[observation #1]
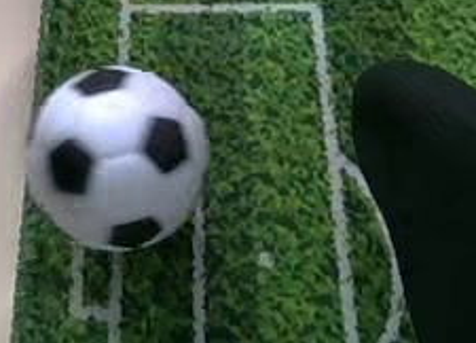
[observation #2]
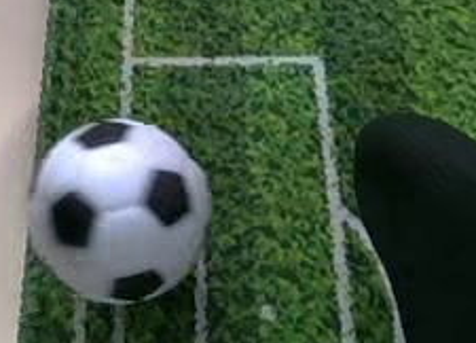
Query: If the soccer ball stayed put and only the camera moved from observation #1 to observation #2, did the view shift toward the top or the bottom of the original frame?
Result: the top
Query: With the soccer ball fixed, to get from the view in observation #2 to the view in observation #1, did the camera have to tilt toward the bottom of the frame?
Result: yes
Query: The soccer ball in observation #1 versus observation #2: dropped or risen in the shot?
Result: risen
